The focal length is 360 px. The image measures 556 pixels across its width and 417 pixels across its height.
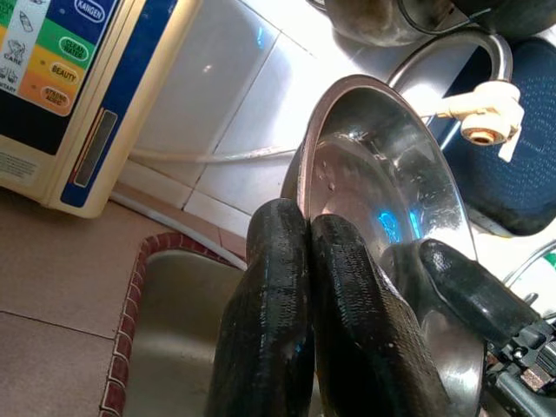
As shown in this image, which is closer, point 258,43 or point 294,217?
point 294,217

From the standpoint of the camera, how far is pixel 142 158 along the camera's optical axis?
44.9cm

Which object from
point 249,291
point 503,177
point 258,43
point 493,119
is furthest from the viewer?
point 503,177

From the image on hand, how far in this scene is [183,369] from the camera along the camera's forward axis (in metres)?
0.444

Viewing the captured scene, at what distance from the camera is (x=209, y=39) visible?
16.64 inches

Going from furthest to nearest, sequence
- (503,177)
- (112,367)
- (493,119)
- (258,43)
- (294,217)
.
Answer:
(503,177) > (258,43) > (493,119) > (112,367) > (294,217)

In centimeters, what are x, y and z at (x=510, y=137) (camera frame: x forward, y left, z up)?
(34.0, -22.5, 7.0)

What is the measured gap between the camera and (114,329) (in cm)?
24.6

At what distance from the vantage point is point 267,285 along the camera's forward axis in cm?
6.4

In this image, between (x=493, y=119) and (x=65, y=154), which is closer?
(x=65, y=154)

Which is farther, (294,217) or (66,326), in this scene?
(66,326)

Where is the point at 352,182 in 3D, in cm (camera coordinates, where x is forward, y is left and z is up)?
(20.3, -4.1, 1.5)

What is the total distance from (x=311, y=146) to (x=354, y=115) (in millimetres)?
85

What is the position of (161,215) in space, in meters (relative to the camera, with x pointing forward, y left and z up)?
(0.420, 0.146, -0.008)

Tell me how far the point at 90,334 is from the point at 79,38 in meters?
0.205

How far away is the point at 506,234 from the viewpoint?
1.984ft

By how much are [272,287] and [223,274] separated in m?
0.403

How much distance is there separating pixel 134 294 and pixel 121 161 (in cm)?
11.4

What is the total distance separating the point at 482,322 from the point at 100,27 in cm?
30.9

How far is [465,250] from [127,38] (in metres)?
0.278

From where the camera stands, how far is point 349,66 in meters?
0.484

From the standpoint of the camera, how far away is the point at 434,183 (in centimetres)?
22.5

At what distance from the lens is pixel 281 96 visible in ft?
1.552
